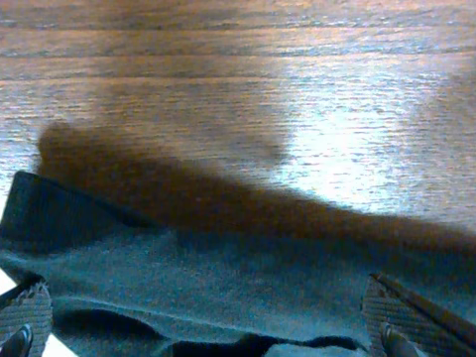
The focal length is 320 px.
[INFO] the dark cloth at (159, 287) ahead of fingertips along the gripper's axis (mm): 19
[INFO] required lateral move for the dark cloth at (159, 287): left
